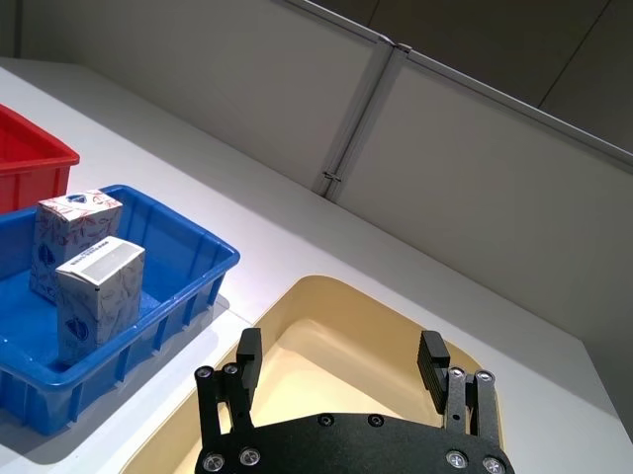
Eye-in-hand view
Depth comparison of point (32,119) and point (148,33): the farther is point (148,33).
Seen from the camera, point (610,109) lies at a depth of 1.94 m.
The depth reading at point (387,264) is 0.76 m.
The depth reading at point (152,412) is 0.33 m.
